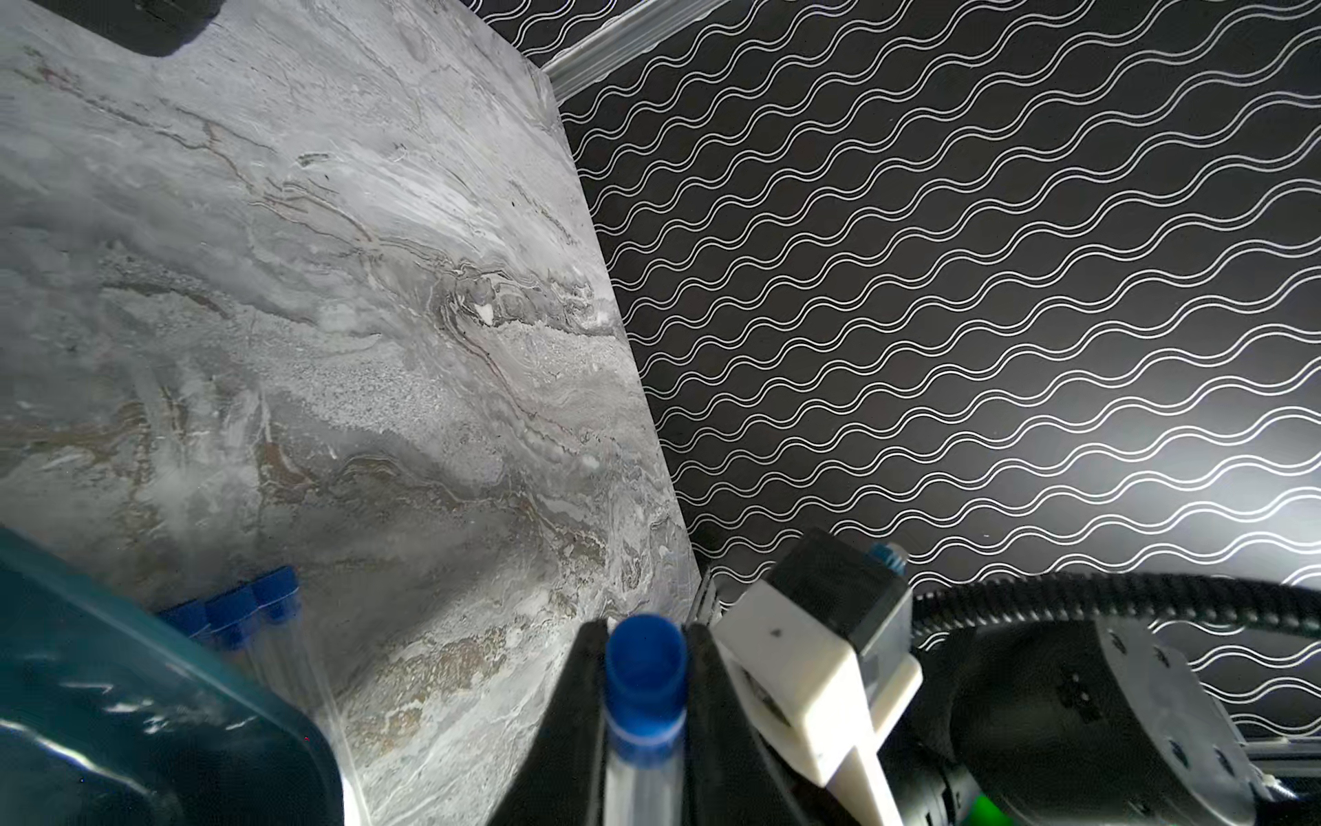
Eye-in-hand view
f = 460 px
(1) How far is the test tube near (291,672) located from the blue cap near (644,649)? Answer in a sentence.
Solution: The segment joining the test tube near (291,672) and the blue cap near (644,649) has a length of 21.2 centimetres.
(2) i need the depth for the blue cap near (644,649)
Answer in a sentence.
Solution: The range from the camera to the blue cap near (644,649) is 7.7 centimetres.
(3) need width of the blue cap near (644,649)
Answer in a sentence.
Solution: The span of the blue cap near (644,649) from edge to edge is 1.3 centimetres.
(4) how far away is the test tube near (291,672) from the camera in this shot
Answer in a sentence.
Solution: Looking through the camera, the test tube near (291,672) is about 20.1 centimetres away.
